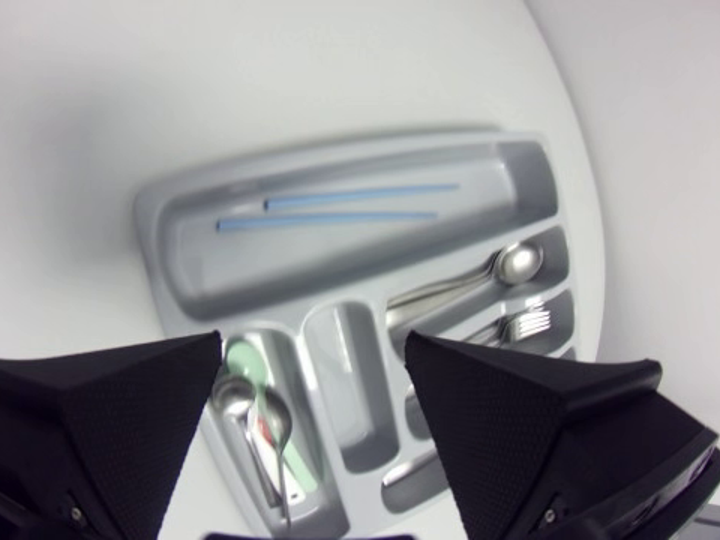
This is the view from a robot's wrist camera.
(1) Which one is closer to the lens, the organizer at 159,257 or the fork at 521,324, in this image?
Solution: The organizer
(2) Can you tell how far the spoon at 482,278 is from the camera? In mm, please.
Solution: Around 304 mm
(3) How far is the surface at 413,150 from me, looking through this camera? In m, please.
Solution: Around 0.216 m
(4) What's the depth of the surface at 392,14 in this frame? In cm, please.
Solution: Around 27.8 cm
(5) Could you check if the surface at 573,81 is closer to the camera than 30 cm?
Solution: No
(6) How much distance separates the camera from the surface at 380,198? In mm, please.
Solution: Around 259 mm
